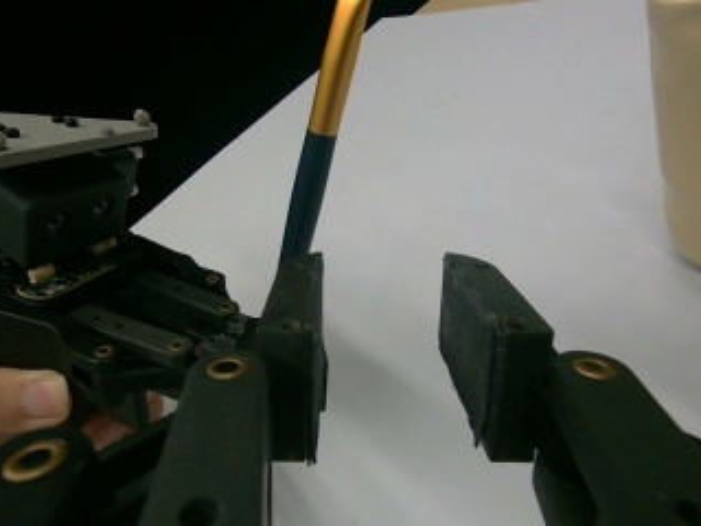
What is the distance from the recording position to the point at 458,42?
0.44 m

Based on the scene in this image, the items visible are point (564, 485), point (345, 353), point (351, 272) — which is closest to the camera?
point (564, 485)

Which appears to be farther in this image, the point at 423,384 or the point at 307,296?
the point at 423,384

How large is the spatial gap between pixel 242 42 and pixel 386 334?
1045 millimetres

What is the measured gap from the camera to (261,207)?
1.321 ft

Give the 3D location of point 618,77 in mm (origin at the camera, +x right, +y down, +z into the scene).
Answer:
(165, -114, 294)

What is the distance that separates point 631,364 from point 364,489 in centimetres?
11.3

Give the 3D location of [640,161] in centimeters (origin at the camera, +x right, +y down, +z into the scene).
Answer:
(14.6, -5.1, 24.1)

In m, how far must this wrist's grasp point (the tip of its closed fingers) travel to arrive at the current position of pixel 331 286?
0.18

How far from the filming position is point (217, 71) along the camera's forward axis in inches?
42.19

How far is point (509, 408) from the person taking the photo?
0.08 m

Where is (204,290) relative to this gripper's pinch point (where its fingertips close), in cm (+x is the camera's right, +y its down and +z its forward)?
(-6.7, 0.5, 8.2)

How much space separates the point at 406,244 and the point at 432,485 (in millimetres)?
140

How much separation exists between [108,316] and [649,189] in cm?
24.0

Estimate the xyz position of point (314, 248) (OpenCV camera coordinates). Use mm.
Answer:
(-25, -10, 325)

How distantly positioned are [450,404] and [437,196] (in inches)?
5.63

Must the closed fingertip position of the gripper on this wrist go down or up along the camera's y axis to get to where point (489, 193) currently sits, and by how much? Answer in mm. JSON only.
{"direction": "up", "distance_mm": 46}

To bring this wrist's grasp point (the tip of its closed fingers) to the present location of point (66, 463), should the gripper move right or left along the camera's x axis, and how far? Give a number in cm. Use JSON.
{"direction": "left", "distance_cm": 4.0}

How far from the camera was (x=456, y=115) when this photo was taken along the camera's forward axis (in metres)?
0.36

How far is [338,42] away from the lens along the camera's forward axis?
0.332ft

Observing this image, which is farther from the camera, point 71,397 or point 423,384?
point 423,384

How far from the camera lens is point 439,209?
0.29 meters

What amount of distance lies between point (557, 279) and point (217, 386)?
0.613 feet

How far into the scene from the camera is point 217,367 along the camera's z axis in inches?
2.84

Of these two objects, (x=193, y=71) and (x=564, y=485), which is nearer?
(x=564, y=485)

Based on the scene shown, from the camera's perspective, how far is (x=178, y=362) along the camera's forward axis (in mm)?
150

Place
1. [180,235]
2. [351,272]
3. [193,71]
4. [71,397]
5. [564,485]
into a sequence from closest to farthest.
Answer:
[564,485]
[71,397]
[351,272]
[180,235]
[193,71]
